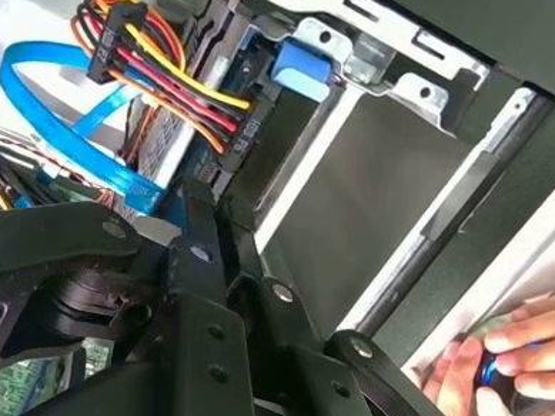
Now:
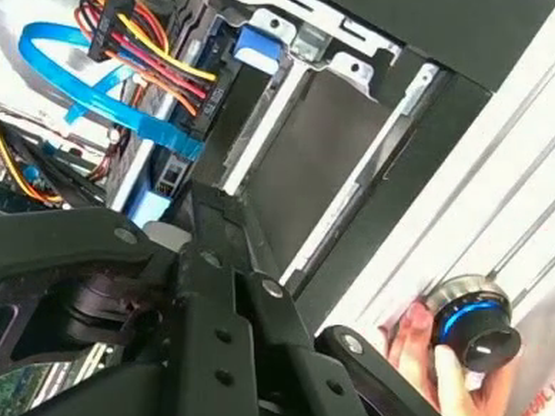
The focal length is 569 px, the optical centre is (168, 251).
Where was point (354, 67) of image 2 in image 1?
[424, 92]
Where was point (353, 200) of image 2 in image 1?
[416, 255]
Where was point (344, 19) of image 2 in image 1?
[419, 31]
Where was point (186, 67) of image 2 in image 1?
[209, 91]
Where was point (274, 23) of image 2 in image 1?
[325, 36]
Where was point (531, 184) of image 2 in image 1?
out of view
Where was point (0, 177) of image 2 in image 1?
out of view
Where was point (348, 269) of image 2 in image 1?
[408, 339]
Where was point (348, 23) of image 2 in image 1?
[424, 36]
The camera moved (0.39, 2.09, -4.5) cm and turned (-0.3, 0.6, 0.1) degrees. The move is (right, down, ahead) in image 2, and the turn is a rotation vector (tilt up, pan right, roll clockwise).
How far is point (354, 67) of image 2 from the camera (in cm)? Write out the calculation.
In image 1: (424, 92)
Lens distortion: small
Corrected for the turn = (424, 92) rotated by (0.3, -0.6, -0.1) degrees = (417, 89)
Shift in x = 417 - 354 = 63 px
Pixels from centre = 417 - 168 = 249 px
Depth = (focal length · move right - pixels from centre · move ahead) / shift = (569 · 0.39 - 249 · (-4.5)) / 63 = (221.91 - (-1120.5)) / 63 = 1342.41 / 63 = 21.3 cm
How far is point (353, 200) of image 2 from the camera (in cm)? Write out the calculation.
In image 1: (416, 255)
Lens distortion: small
Corrected for the turn = (416, 255) rotated by (0.3, -0.6, -0.1) degrees = (409, 252)
Shift in x = 409 - 353 = 56 px
Pixels from centre = 409 - 168 = 241 px
Depth = (focal length · move right - pixels from centre · move ahead) / shift = (569 · 0.39 - 241 · (-4.5)) / 56 = (221.91 - (-1084.5)) / 56 = 1306.41 / 56 = 23.3 cm
